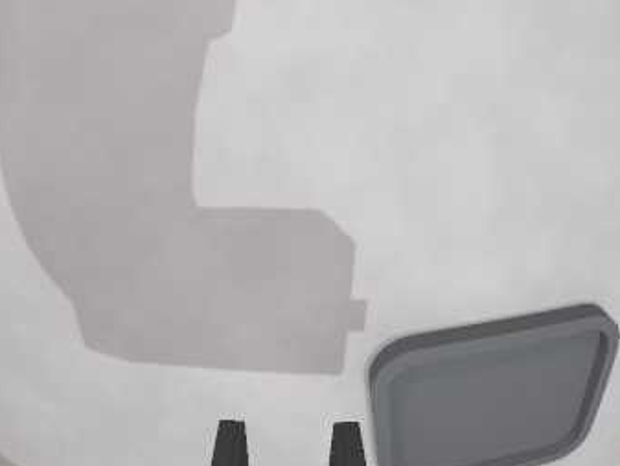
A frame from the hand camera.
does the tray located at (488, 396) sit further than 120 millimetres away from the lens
yes

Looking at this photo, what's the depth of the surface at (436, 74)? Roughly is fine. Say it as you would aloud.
one hundred thirty-two millimetres

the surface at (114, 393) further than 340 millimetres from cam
no

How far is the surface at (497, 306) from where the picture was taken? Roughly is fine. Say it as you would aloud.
one hundred sixty-one millimetres

